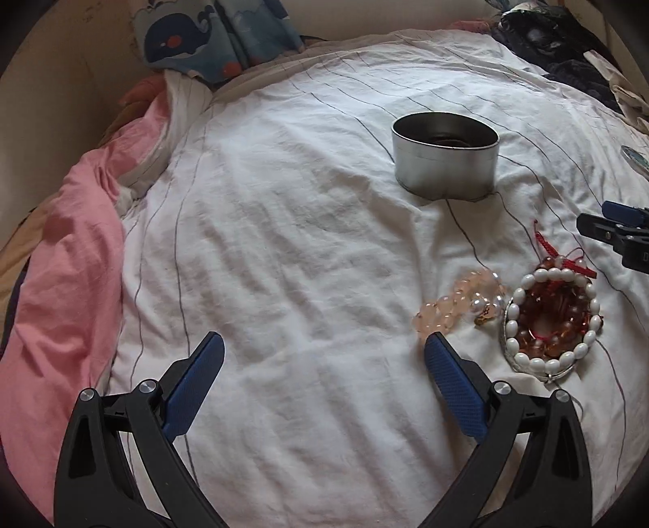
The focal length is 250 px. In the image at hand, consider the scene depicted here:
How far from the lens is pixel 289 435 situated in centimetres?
10.2

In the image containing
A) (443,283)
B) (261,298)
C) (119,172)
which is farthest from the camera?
(119,172)

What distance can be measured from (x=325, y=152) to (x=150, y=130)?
1.315 ft

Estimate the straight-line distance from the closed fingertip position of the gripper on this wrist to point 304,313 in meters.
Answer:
0.021

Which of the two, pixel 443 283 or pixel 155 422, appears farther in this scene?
pixel 443 283

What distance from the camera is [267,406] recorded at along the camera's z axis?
4.58 inches

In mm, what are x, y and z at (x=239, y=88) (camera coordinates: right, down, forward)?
(-239, -508, 561)

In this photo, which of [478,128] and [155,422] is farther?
[478,128]

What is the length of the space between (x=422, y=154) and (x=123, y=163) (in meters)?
0.446

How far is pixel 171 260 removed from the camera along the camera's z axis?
0.199 m

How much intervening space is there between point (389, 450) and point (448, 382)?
0.040 meters

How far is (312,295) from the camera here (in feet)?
0.501

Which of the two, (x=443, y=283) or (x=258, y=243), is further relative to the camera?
(x=258, y=243)

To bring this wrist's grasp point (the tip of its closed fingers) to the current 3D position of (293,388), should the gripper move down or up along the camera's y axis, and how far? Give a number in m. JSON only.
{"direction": "down", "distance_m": 0.029}

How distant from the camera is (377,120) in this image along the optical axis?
280 millimetres

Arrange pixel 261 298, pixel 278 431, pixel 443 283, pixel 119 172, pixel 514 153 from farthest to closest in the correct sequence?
pixel 119 172, pixel 514 153, pixel 261 298, pixel 443 283, pixel 278 431

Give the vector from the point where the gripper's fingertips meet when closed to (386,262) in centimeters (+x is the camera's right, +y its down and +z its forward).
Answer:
(4.0, -3.6, 2.1)

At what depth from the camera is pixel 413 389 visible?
0.330ft

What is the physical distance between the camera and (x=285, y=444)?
100 mm

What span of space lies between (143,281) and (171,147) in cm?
37.3

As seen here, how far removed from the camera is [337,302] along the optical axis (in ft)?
0.477

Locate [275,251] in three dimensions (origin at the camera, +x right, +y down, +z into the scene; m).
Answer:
(-0.034, -0.010, 0.178)

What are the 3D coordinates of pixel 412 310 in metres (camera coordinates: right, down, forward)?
(0.049, 0.024, 0.129)

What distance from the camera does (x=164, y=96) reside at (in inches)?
16.38

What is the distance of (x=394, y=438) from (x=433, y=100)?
0.404 meters

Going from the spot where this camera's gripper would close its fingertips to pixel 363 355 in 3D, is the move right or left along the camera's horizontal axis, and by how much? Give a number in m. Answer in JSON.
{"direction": "right", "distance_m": 0.021}

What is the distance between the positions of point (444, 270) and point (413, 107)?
276mm
